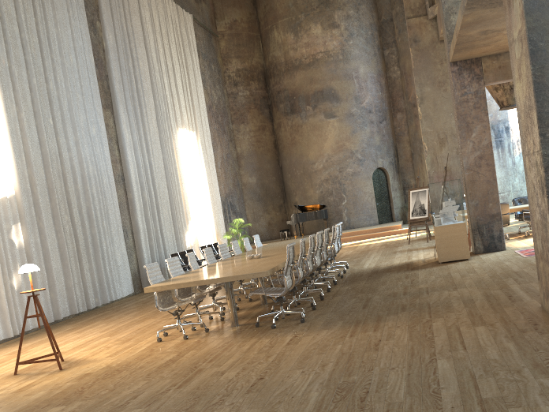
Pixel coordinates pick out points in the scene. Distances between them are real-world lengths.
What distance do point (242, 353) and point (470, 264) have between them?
6.30 metres

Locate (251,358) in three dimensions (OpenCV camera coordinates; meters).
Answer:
(-0.24, 1.57, 7.03)

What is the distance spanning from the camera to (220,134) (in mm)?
26835

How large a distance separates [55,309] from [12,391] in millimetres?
5746

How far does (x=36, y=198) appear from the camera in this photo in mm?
12954

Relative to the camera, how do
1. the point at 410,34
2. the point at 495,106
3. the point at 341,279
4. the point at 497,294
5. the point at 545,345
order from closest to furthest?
the point at 545,345 < the point at 497,294 < the point at 341,279 < the point at 410,34 < the point at 495,106

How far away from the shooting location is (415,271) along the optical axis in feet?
41.2

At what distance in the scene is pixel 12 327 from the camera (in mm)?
11563

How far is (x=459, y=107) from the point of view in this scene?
1384 centimetres

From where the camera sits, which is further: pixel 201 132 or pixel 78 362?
pixel 201 132

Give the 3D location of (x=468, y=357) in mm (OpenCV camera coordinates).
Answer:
(1624, 1265, 5644)

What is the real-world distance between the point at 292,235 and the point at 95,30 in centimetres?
1464

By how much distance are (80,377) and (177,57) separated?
16.4 meters

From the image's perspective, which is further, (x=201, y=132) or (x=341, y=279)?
(x=201, y=132)

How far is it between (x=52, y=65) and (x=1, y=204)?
3.85 meters

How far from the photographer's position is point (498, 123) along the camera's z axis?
2666cm

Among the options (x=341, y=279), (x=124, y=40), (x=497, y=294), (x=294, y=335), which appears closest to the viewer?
(x=294, y=335)

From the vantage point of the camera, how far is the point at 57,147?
1417 centimetres

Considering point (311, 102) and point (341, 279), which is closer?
point (341, 279)

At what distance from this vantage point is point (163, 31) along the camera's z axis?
21.7 m

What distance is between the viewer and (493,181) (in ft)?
45.1

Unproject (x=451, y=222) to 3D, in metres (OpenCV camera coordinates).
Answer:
(6.12, 0.56, 23.73)

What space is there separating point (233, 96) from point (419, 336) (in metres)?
23.1
